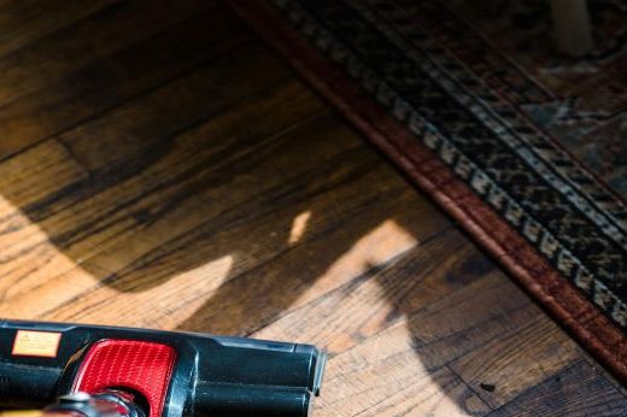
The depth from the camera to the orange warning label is 1.24 meters.
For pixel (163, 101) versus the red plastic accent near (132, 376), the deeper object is pixel (163, 101).
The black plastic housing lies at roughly 1.22 meters from the camera.
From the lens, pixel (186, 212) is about 1.39 meters away.
